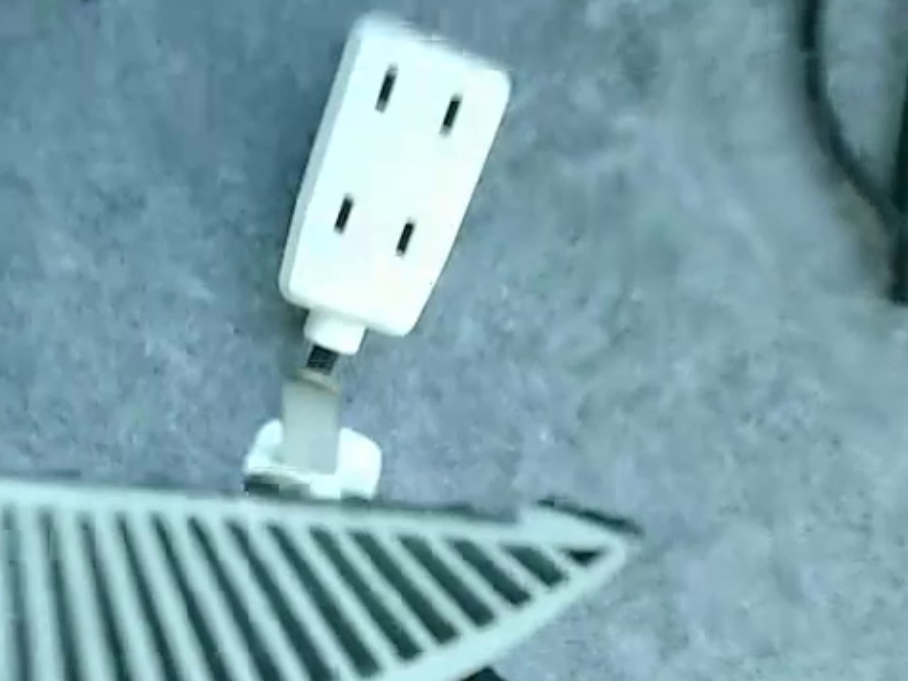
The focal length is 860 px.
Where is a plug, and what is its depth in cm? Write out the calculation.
Position in the image: (413, 111)
Endpoints: (325, 345), (439, 41)
Apparent span = sqrt((439 - 325)^2 + (345 - 41)^2) = 325 px
Real span: about 5.7 cm
Depth = focal length * real span / apparent span = 860 * 5.7 / 325 = 15.1 cm
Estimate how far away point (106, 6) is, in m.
0.157
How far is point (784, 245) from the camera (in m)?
0.175
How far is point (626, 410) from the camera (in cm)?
18.9
